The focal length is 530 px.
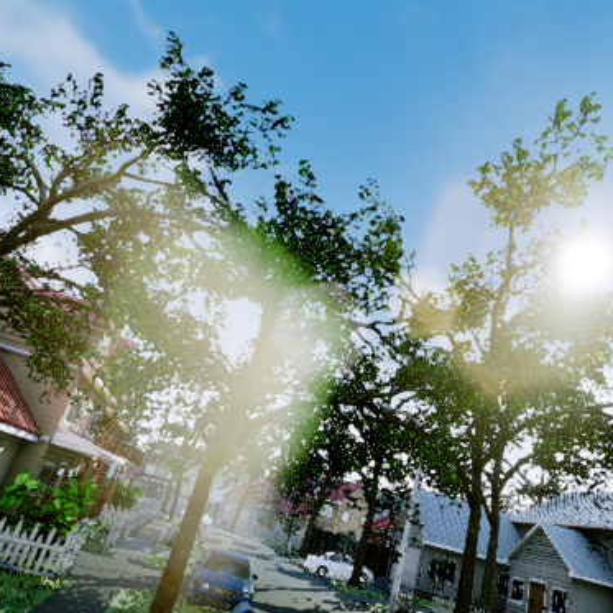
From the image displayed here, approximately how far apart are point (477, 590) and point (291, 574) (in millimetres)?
12320

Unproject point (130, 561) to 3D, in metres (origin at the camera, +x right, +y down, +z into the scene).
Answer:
(-6.29, 9.49, 20.45)

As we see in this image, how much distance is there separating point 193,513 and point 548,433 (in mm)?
14620

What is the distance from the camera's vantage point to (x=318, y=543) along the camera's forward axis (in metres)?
52.1

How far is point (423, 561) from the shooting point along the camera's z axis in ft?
107

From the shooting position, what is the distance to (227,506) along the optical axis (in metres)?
75.7

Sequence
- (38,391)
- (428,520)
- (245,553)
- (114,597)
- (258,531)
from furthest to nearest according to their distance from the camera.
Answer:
(258,531), (245,553), (428,520), (38,391), (114,597)

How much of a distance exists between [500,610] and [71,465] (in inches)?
1072

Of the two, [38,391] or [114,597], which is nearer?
[114,597]

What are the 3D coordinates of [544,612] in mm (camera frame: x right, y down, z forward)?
(13189, 16881, 27026)

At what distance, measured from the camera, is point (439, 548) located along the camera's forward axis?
3306 cm

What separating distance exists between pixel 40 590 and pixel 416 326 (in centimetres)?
1140

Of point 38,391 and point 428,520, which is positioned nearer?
point 38,391

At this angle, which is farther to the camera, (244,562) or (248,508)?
(248,508)

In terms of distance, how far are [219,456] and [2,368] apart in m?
13.4

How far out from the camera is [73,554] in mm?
14540

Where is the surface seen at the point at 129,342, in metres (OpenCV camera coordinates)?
(-9.40, 2.08, 30.53)

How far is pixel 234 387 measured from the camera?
46.2 feet

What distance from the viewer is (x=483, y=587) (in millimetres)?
25098

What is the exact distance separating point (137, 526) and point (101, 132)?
980 inches

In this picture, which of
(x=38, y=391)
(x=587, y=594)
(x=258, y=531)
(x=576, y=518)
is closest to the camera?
(x=38, y=391)

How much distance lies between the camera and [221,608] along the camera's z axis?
47.6 feet

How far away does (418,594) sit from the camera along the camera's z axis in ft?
105
